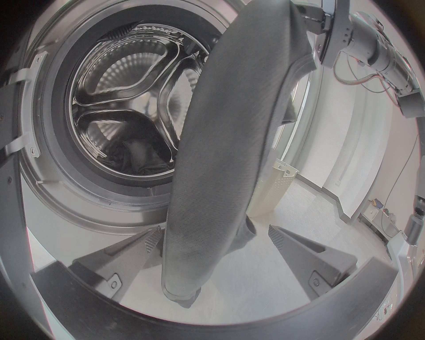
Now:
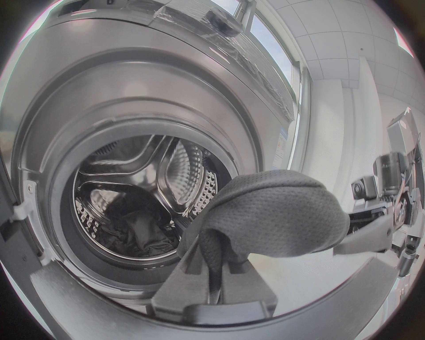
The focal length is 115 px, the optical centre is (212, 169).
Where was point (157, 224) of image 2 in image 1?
[155, 151]
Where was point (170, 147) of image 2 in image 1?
[172, 77]
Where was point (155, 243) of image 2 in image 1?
[152, 166]
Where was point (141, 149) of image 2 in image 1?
[142, 75]
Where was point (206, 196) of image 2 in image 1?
hidden
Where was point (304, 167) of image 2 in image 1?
[308, 136]
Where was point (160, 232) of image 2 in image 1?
[157, 158]
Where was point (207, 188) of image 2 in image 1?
hidden
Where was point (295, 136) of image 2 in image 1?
[302, 103]
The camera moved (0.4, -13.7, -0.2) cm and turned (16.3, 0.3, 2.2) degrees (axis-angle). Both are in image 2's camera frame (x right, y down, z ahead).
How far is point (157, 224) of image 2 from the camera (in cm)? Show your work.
Same point in image 1: (155, 151)
Lens distortion: too large to triangulate
Estimated depth: about 34.3 cm
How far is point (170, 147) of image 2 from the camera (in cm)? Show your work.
Same point in image 1: (172, 77)
Lens distortion: too large to triangulate
Estimated depth: about 40.4 cm
